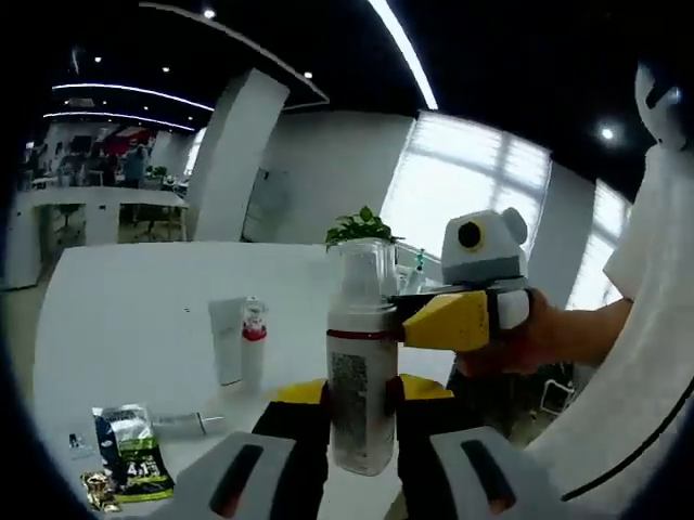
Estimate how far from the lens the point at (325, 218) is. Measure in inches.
That's 113.1 in.
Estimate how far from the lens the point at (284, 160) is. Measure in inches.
That's 121.6 in.
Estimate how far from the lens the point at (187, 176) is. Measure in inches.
That's 154.9 in.
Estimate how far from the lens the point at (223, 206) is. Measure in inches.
That's 93.8 in.
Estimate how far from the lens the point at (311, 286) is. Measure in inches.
That's 36.4 in.
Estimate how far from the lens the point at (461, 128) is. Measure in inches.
That's 82.4 in.
